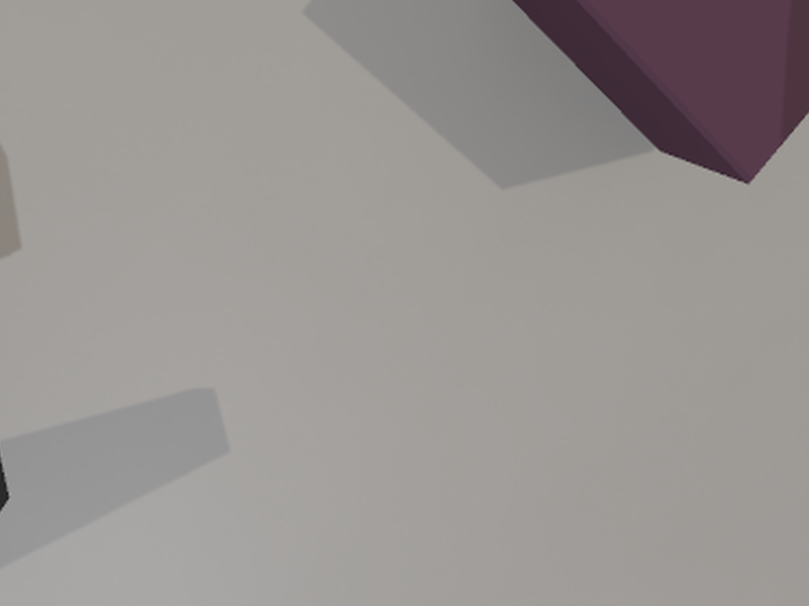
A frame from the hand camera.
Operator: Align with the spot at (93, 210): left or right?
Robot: Left.
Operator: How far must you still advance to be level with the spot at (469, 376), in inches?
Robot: Approximately 1.8 inches.
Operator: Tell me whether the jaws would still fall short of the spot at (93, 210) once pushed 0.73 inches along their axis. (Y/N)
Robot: Y.
